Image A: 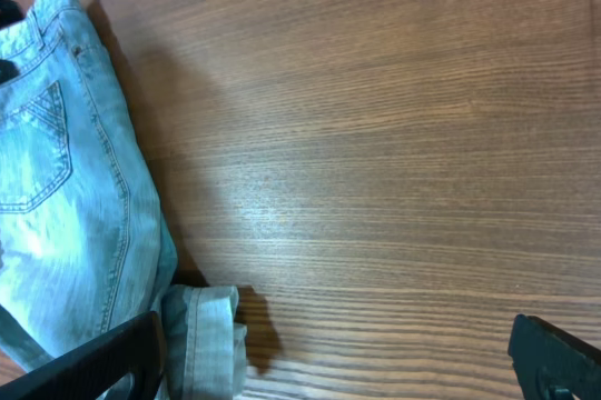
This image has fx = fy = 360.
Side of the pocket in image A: left.
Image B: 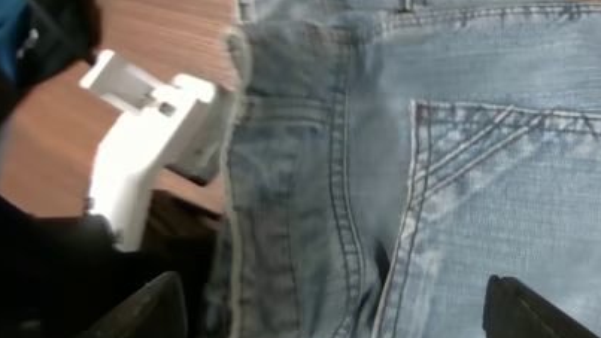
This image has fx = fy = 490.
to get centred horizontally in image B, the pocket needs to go left.
